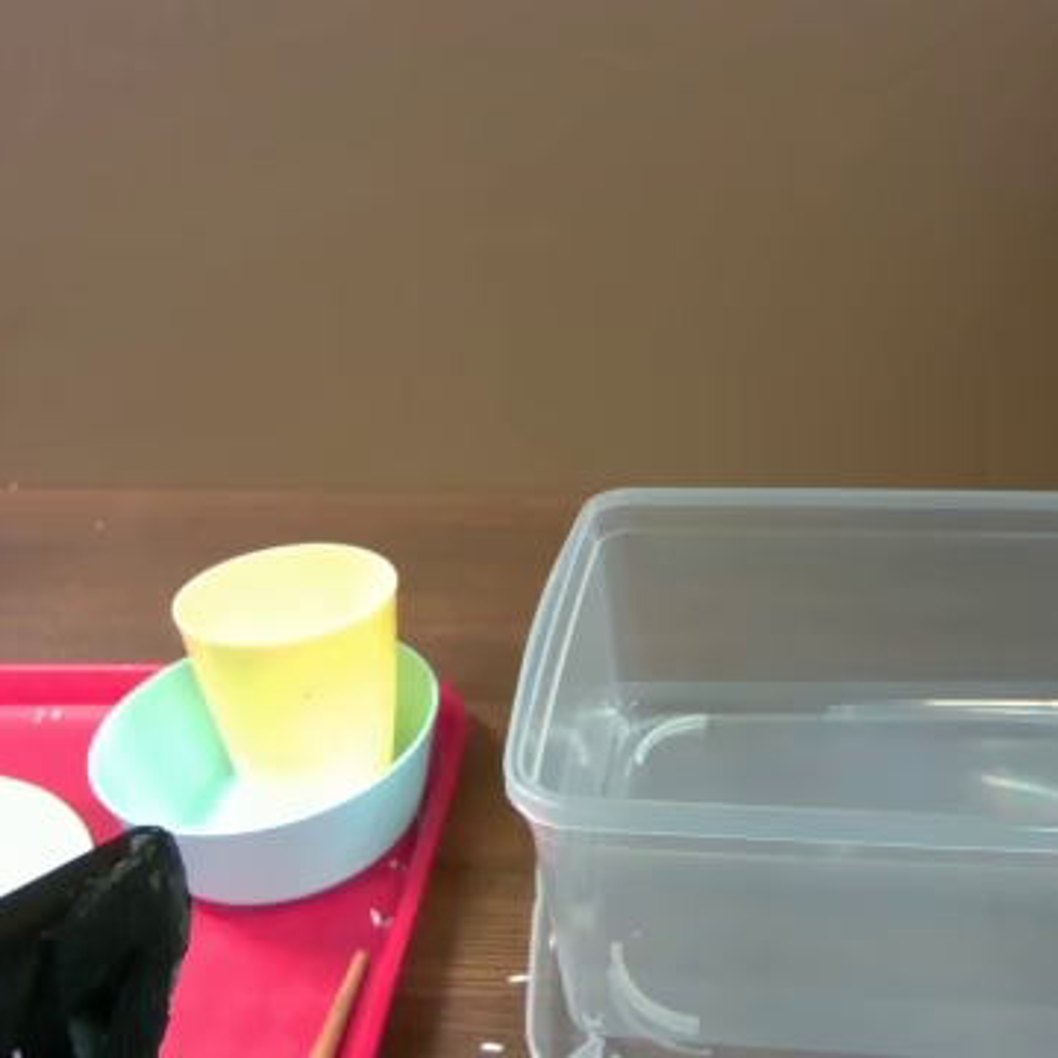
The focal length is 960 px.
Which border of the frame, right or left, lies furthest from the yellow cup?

right

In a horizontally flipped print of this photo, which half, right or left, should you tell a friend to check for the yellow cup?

right

